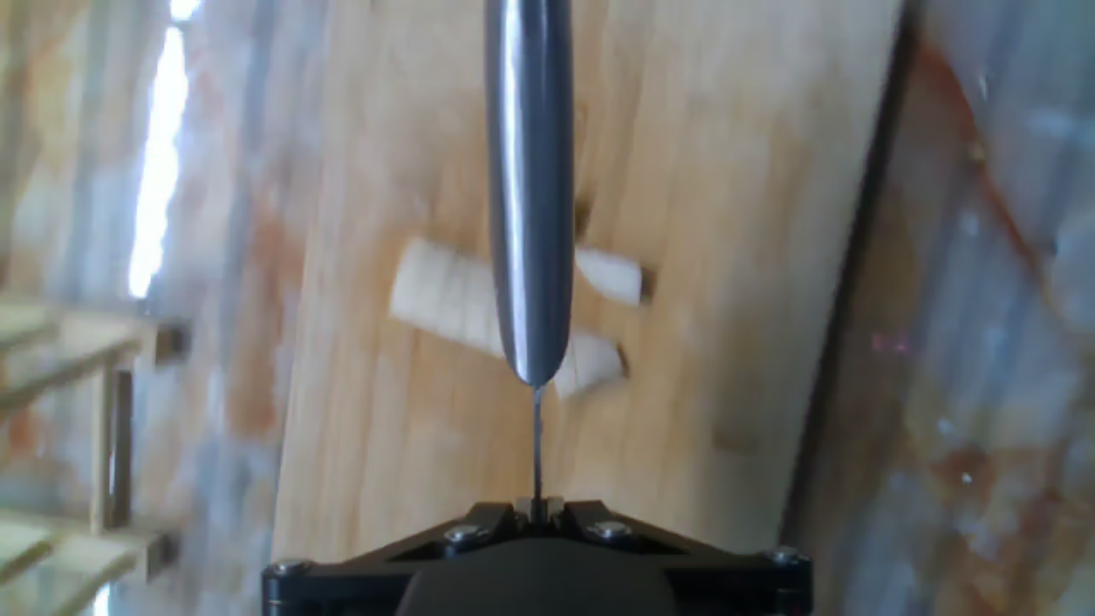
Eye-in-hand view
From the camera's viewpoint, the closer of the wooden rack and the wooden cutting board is the wooden cutting board.
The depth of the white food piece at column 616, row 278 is 334mm.
